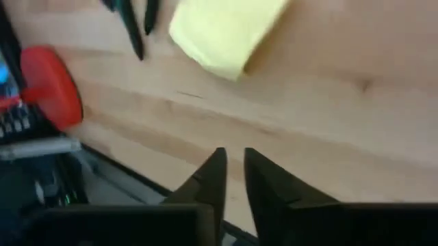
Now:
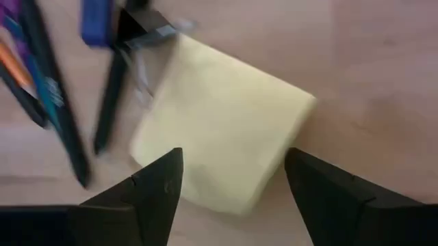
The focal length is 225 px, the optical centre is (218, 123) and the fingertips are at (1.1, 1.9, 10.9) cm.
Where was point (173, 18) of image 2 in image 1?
out of view
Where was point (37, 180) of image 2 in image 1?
[110, 53]
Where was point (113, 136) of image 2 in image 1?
[158, 18]
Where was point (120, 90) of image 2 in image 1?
out of view
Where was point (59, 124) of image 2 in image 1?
[121, 7]
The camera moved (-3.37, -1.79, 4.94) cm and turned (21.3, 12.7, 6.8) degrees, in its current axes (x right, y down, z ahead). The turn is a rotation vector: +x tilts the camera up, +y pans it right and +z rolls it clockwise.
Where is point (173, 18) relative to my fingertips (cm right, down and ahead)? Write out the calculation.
Match in image 1: out of view, so can't triangulate
Depth by eye ≈ 12.6 cm
Right of the camera = (x - centre x) * depth / focal length = (173 - 218) * 12.6 / 225 = -2.5 cm
Down from the camera = (y - centre y) * depth / focal length = (18 - 123) * 12.6 / 225 = -5.9 cm
Offset = (right, down, depth) - fingertips = (-2.5, -5.9, 12.6) - (1.1, 1.9, 10.9) = (-3.6, -7.8, 1.7) cm
Would closing now pinch that exact spot? no
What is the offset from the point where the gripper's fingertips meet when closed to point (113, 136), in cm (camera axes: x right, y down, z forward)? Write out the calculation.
Match in image 1: (158, 18)
Lens distortion: small
With the camera's turn undone = (158, 18) rotated by (-21.3, -12.7, -6.8) degrees = (101, 114)
Disparity in y = 114 - 136 = -22 px
Pixels from centre = 114 - 123 = -9 px
Depth = (focal length * move down - pixels from centre * move ahead) / disparity = (225 * (-1.79) - (-9) * 4.94) / (-22) = (-402.75 - (-44.46)) / (-22) = -358.29 / (-22) = 16.3 cm
Right of the camera = (x - centre x) * depth / focal length = (113 - 218) * 16.3 / 225 = -7.6 cm
Down from the camera = (y - centre y) * depth / focal length = (136 - 123) * 16.3 / 225 = 0.9 cm
Offset = (right, down, depth) - fingertips = (-7.6, 0.9, 16.3) - (1.1, 1.9, 10.9) = (-8.7, -1.0, 5.4) cm
Would closing now pinch that exact spot? no
